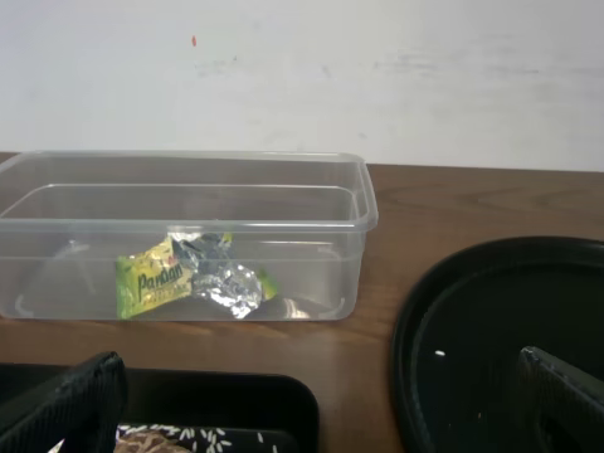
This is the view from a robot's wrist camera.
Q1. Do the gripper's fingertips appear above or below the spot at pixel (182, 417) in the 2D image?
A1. The gripper's fingertips appear above the spot at pixel (182, 417) in the 2D image.

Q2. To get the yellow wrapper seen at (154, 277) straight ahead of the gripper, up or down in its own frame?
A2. You'd move down.

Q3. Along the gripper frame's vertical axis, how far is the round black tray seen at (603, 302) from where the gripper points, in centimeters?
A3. You'd move 14.3 cm down.

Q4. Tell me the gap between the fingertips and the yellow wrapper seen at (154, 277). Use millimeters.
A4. Roughly 239 mm.

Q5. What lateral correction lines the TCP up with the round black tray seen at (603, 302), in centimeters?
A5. 24.9 cm right, more or less.

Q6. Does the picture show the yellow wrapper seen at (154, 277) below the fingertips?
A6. No.

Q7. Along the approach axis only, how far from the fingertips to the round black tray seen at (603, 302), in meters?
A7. 0.220 m from the fingertips.

